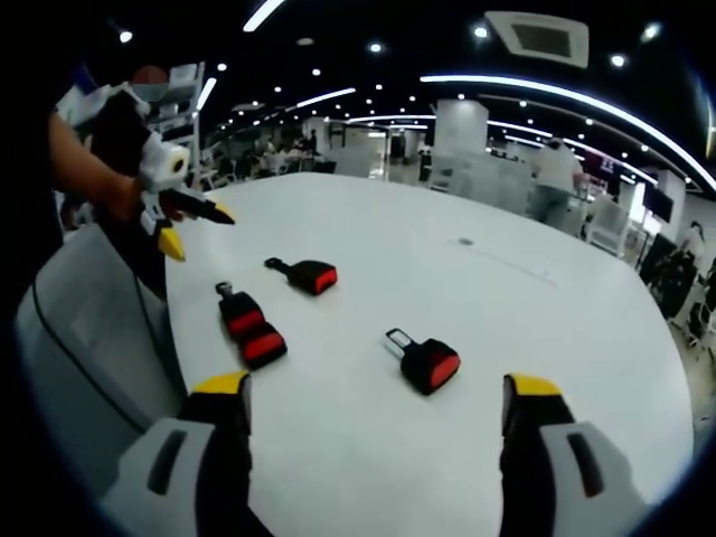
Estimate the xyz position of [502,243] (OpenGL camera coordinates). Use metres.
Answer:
(0.373, 0.081, -0.559)

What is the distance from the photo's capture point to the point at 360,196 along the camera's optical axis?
3.105 feet

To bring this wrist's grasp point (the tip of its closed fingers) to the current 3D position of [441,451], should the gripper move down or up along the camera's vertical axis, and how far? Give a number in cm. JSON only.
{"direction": "down", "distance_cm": 8.9}

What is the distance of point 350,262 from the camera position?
17.13 inches

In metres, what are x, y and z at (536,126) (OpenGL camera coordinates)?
(4.262, 3.647, -3.837)

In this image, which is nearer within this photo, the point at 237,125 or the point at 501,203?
the point at 501,203

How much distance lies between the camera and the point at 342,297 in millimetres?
343

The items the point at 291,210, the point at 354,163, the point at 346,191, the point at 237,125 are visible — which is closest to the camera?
the point at 291,210

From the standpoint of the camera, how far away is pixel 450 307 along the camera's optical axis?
0.326 meters

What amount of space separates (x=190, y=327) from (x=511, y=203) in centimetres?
135.4

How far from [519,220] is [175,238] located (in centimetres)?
105.4

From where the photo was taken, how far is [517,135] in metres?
4.356

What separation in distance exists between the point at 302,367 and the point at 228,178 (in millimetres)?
5096

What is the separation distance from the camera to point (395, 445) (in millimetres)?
158

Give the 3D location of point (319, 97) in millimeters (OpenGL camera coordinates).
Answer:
(-1169, 4451, -4691)

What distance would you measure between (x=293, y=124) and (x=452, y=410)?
680.1 centimetres

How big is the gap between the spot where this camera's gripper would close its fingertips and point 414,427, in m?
0.097

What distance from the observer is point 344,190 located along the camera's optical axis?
104.0 cm

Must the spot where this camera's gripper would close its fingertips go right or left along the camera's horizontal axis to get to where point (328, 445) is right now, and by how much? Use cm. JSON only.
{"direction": "left", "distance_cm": 3.5}

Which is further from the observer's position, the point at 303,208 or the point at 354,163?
the point at 354,163

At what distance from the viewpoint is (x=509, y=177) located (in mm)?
1008

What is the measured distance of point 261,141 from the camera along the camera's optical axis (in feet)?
16.532

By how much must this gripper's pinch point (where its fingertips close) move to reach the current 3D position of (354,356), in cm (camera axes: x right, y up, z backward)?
(-1.7, -3.0, -12.2)

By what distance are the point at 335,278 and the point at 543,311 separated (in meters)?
0.353

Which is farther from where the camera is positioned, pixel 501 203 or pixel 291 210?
pixel 501 203

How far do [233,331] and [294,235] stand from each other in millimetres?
353

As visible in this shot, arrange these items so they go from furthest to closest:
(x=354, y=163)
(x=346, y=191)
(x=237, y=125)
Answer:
(x=237, y=125), (x=354, y=163), (x=346, y=191)
